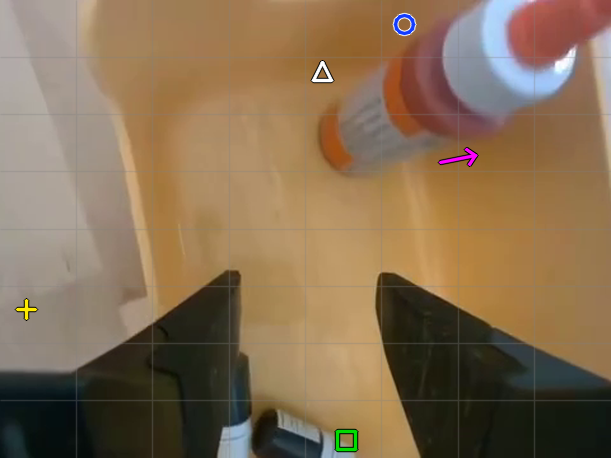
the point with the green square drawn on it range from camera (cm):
18.6
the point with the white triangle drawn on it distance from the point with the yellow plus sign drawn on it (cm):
15.6
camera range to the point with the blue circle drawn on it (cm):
16.0
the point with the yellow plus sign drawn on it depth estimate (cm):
14.9
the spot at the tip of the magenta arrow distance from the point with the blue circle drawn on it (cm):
6.1
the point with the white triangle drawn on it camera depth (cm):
18.3
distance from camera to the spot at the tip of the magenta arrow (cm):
17.9
